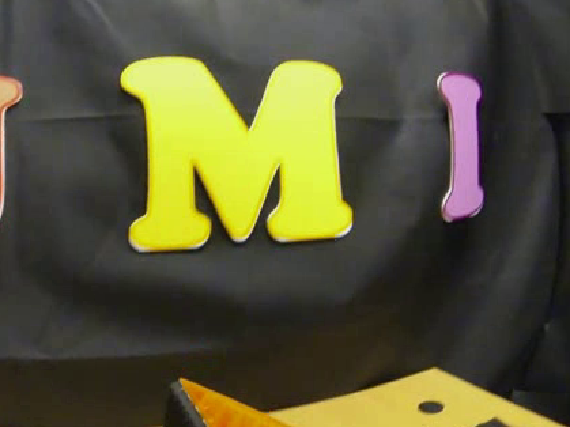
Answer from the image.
<question>From the camera's point of view, is point (x=85, y=127) more than 20 centimetres away?</question>
<answer>Yes</answer>
<question>From the camera's point of view, is point (x=233, y=178) more than 30 centimetres away?</question>
<answer>Yes</answer>
<question>From the camera's point of view, is point (x=169, y=57) more than 100 centimetres away?</question>
<answer>No</answer>
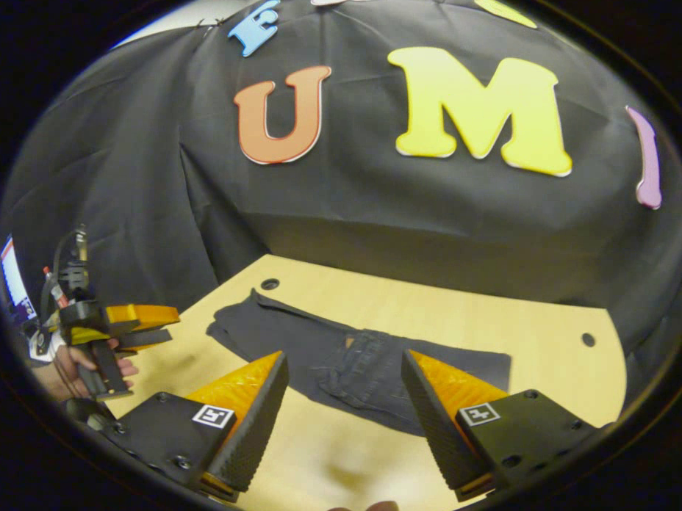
<question>From the camera's point of view, is point (x=479, y=354) more than 20 centimetres away?</question>
<answer>Yes</answer>
<question>From the camera's point of view, is point (x=320, y=348) more than 20 centimetres away?</question>
<answer>Yes</answer>
<question>From the camera's point of view, is point (x=444, y=255) more than 20 centimetres away?</question>
<answer>Yes</answer>
